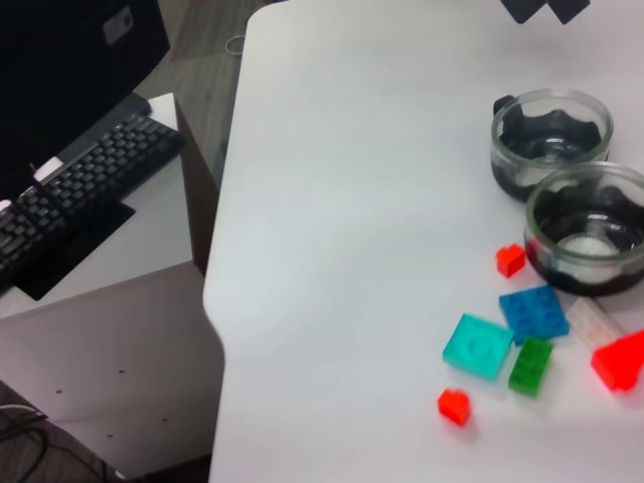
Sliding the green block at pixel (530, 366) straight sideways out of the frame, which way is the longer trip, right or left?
Left
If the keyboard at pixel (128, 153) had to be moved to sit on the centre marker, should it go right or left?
Right
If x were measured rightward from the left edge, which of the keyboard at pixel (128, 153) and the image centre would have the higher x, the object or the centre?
The centre
